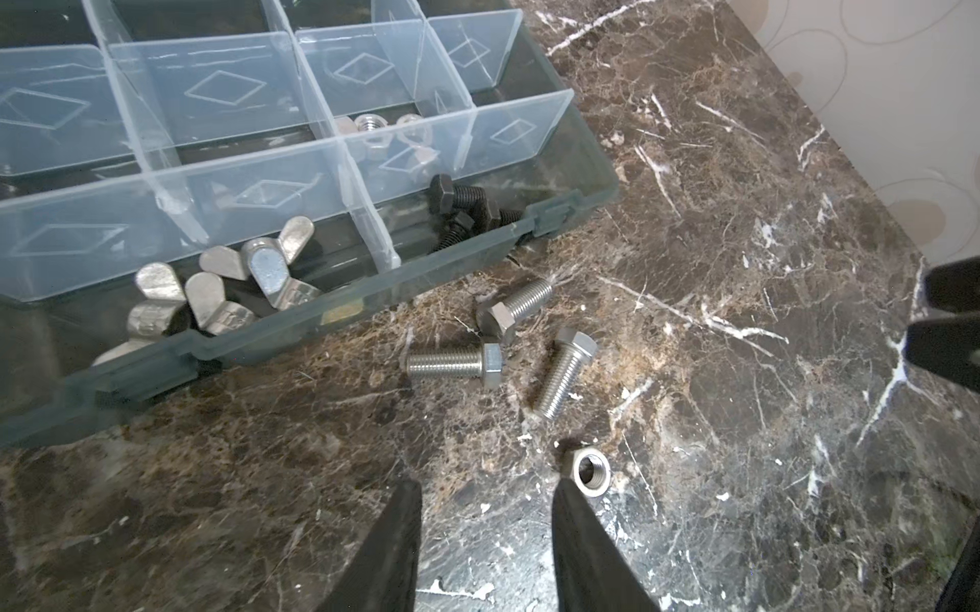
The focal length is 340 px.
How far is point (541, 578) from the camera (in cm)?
17.6
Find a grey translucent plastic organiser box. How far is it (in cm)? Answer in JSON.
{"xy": [130, 100], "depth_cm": 14.3}
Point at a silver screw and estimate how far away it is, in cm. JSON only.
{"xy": [577, 347], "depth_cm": 19.8}
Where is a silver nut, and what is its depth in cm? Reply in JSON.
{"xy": [587, 468], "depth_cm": 20.0}
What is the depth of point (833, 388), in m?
0.28
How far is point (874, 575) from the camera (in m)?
0.23
